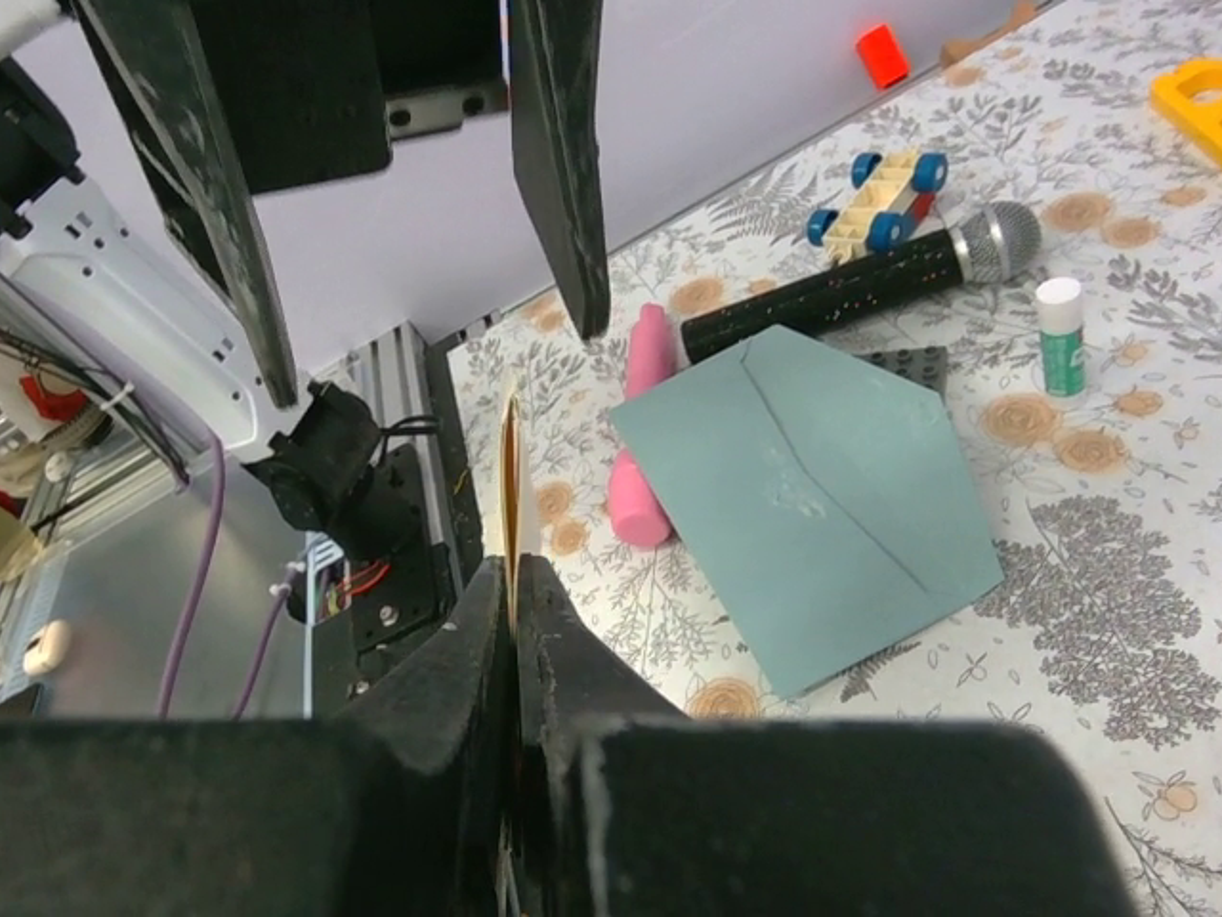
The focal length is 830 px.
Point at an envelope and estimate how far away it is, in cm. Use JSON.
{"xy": [797, 453], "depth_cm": 49.0}
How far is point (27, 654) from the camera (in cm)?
78.1
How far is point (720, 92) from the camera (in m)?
0.794
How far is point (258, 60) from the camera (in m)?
0.189
